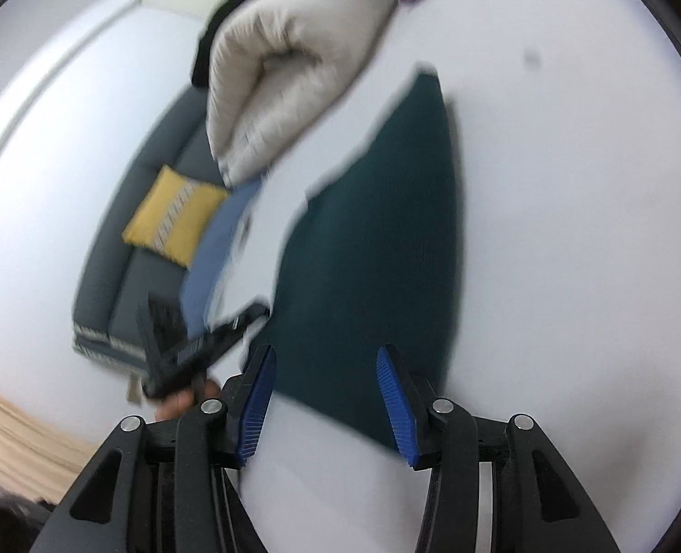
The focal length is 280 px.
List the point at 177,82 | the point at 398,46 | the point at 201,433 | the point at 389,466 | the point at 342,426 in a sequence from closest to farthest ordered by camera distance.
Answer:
the point at 201,433
the point at 389,466
the point at 342,426
the point at 398,46
the point at 177,82

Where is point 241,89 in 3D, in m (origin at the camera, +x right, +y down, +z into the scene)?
(-0.291, -0.571, 0.684)

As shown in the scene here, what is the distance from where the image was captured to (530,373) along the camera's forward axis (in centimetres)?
11.1

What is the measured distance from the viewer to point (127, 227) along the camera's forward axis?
3.723ft

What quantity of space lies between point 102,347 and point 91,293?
0.921 feet

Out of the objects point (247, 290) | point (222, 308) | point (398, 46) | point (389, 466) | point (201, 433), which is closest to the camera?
point (201, 433)

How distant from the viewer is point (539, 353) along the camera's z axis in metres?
0.111

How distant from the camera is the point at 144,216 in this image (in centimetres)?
107.5

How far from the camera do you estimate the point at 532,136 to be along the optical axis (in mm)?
146

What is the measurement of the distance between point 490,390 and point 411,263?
101 millimetres

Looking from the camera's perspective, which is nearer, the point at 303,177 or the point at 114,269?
the point at 303,177

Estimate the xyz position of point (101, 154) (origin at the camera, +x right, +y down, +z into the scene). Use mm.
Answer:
(-1473, -775, 1167)

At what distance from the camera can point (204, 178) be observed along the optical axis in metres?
1.320

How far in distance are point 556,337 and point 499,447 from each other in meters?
0.075

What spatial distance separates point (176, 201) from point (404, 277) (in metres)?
1.284

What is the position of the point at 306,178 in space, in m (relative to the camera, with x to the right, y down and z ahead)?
(-0.068, -0.197, 0.545)

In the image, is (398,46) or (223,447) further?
(398,46)

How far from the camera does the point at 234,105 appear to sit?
757mm

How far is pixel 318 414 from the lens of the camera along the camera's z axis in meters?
0.232

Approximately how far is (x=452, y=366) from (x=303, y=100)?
2.272 ft

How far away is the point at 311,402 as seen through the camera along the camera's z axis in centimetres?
24.1

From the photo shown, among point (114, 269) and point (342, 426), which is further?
point (114, 269)

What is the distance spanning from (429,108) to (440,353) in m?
0.215
